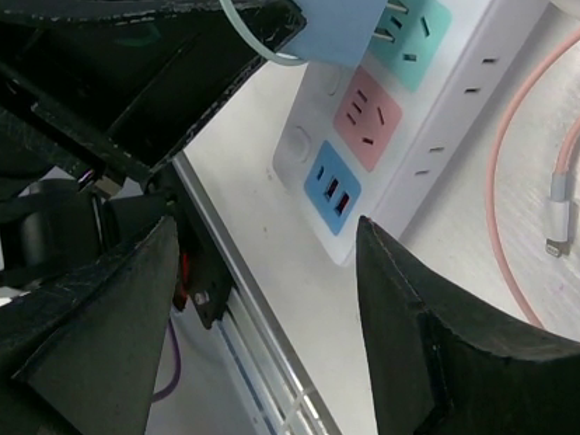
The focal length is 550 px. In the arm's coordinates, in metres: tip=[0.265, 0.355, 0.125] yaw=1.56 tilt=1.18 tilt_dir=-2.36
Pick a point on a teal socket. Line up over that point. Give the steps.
Teal socket: pixel (402, 37)
Going straight down, the gripper lands at: (528, 187)
Error right in the image: about -0.037 m
Error up in the image: about 0.056 m
Image right, in the arm's axes = (cos(yaw), sin(yaw)) = (cos(1.56), sin(1.56)) = (0.011, 1.000)
Image up, in the arm's axes = (-sin(yaw), cos(yaw)) = (-1.000, 0.011)
Move = error right * image right + error up * image up = -0.037 * (0.011, 1.000) + 0.056 * (-1.000, 0.011) = (-0.056, -0.036) m
Target = tip + move = (0.265, 0.355) + (-0.056, -0.036) = (0.209, 0.319) m
Distance to move = sqrt((-0.056)^2 + (-0.036)^2) = 0.067 m
Lined up to begin with (within 0.02 m)? 0.067 >= 0.02, so no
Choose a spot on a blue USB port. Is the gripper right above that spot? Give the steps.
Blue USB port: pixel (332, 187)
Going straight down, the gripper lands at: (528, 187)
Error right in the image: about -0.081 m
Error up in the image: about -0.011 m
Image right, in the arm's axes = (cos(yaw), sin(yaw)) = (cos(1.56), sin(1.56)) = (0.011, 1.000)
Image up, in the arm's axes = (-sin(yaw), cos(yaw)) = (-1.000, 0.011)
Move = error right * image right + error up * image up = -0.081 * (0.011, 1.000) + (-0.011) * (-1.000, 0.011) = (0.010, -0.081) m
Target = tip + move = (0.265, 0.355) + (0.010, -0.081) = (0.275, 0.274) m
Distance to move = sqrt(0.010^2 + (-0.081)^2) = 0.082 m
Lined up (within 0.02 m)? 0.082 >= 0.02, so no
